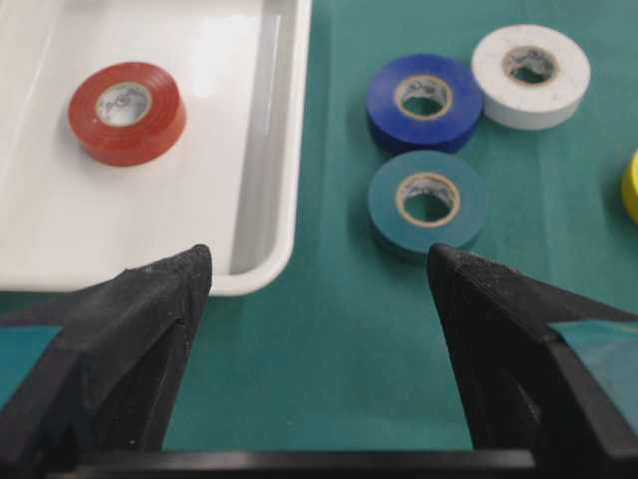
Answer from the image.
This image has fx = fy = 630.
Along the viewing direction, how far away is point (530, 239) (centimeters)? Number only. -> 37.8
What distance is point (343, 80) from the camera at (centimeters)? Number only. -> 44.3
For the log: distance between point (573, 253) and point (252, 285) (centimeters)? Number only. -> 19.0
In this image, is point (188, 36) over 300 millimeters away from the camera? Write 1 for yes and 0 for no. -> 1
